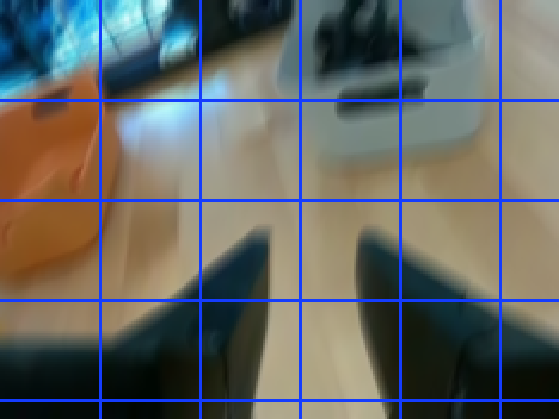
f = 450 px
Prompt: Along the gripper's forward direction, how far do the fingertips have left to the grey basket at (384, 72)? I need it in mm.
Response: 191 mm in the pointing direction.

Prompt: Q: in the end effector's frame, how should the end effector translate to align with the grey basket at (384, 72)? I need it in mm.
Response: Shift it 58 mm right and 19 mm up.

